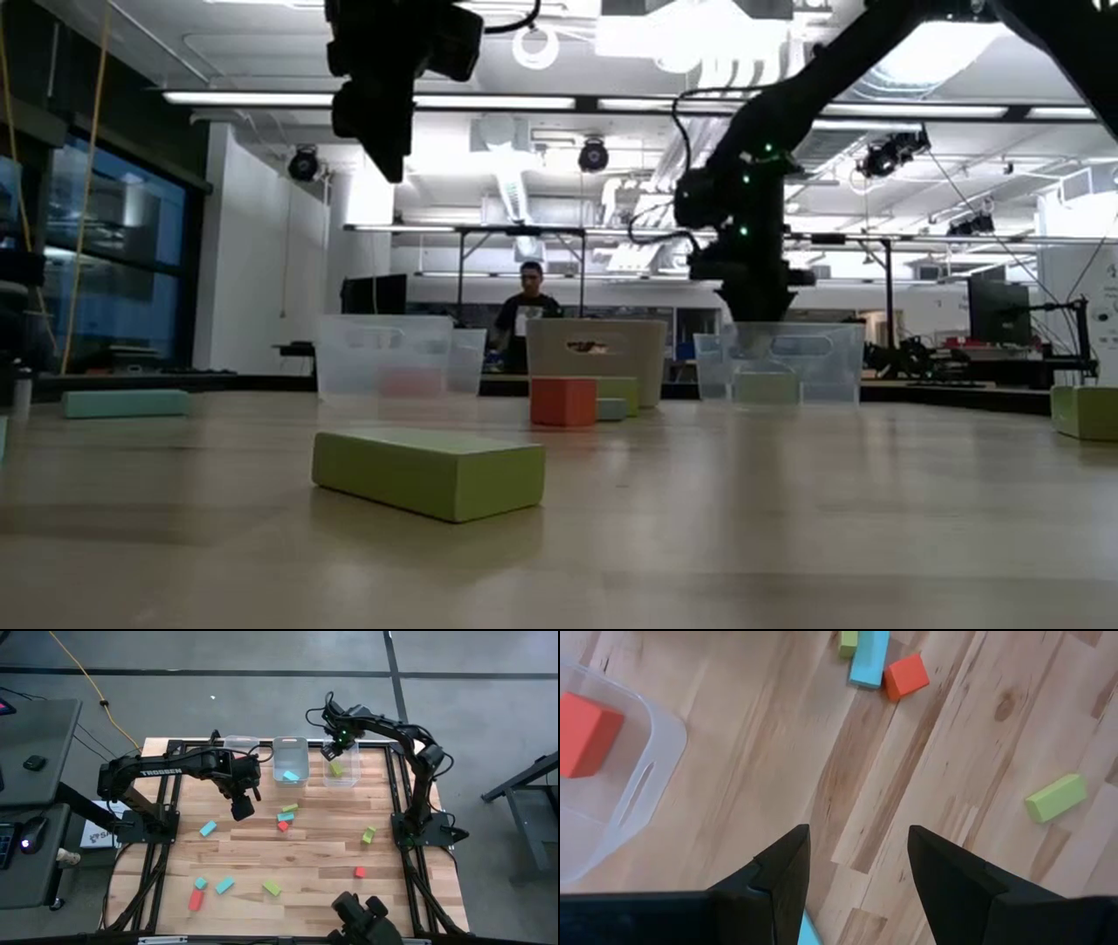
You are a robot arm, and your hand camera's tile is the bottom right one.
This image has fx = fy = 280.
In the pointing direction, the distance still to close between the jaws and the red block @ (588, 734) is 124 millimeters.
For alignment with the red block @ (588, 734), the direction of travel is left.
